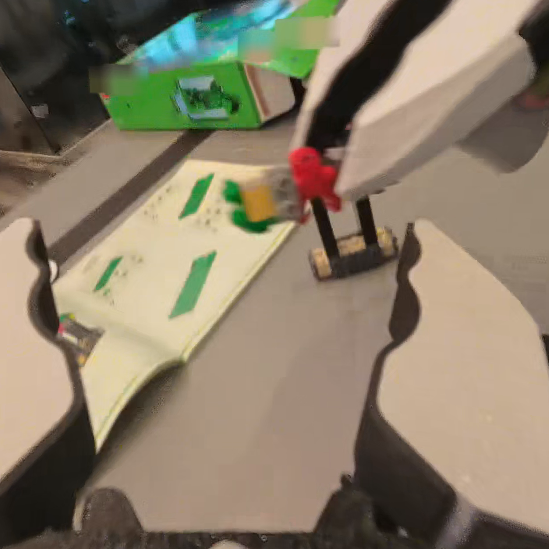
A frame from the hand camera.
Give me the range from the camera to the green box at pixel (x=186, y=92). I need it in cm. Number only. 50.9
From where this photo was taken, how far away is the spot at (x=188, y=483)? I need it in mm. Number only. 233
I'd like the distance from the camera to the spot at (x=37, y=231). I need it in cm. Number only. 10.8
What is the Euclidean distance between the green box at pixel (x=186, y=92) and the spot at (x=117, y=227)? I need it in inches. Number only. 7.2
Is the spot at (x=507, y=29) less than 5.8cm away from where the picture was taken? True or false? False
